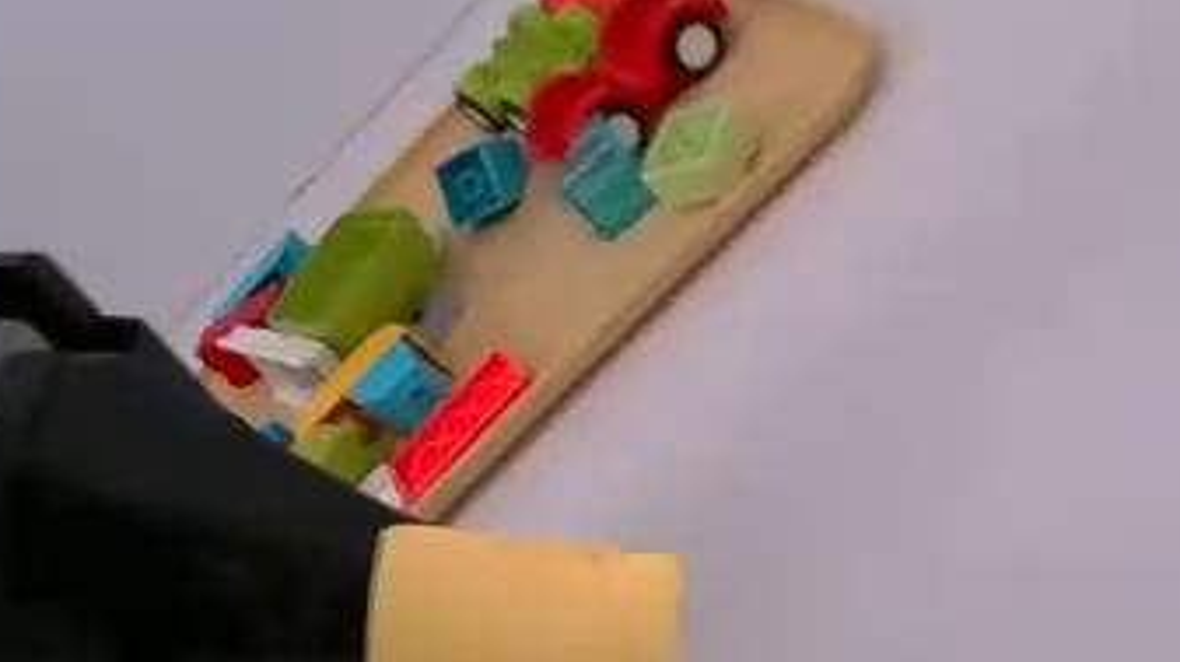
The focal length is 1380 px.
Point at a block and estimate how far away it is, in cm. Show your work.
Position in the image: (705, 141)
Opposite edges: (654, 196), (736, 114)
Span in the image = √((736 − 654)² + (196 − 114)²) = 116 px
Actual span ≈ 4.2 cm
Distance = focal length × actual span / span in the image = 1380 × 4.2 / 116 = 50.0 cm
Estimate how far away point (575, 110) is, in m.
0.565
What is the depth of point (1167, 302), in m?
0.342
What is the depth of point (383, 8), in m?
0.783
